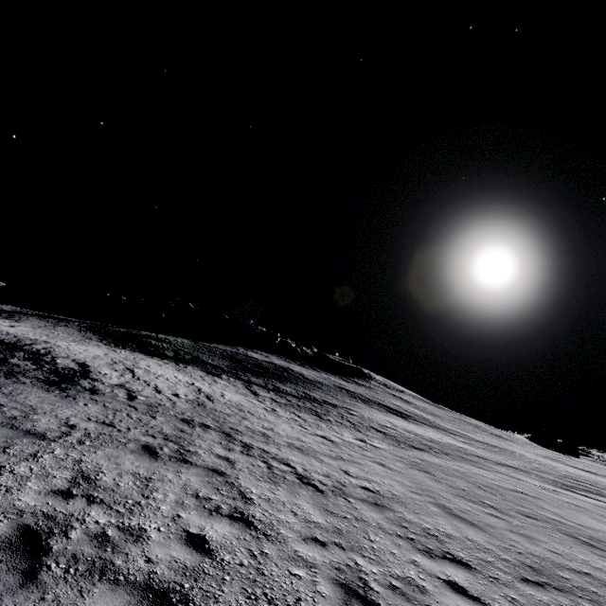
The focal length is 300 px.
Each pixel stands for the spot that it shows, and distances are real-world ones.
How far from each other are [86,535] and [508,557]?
7.94 meters

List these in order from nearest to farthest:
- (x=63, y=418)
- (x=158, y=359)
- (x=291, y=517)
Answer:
(x=291, y=517) → (x=63, y=418) → (x=158, y=359)

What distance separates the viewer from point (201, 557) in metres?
4.04

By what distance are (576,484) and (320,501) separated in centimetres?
2773

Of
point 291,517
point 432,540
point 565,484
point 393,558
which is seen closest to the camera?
point 393,558

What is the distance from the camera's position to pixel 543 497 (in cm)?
1401

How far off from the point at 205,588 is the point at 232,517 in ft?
5.91

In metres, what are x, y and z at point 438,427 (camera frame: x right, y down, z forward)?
(17.71, 16.23, 39.50)

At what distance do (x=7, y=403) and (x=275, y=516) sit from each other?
8.44m

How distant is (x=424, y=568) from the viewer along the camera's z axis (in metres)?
5.12

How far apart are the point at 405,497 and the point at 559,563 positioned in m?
3.41

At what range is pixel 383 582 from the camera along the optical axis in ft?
14.6

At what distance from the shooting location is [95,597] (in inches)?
120

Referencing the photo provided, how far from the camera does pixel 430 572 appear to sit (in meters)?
5.04

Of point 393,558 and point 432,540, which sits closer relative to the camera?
point 393,558

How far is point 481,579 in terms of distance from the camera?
5230 mm

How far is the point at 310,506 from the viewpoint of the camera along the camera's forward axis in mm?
6543

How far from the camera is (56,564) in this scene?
11.0 ft

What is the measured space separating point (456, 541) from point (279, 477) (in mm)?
4197

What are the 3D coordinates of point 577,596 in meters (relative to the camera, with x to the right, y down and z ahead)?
(4.93, 5.27, 5.45)

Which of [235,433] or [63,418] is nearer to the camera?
[63,418]

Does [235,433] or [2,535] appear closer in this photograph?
[2,535]

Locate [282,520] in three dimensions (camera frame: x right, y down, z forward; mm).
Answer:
(-376, 4017, 5602)
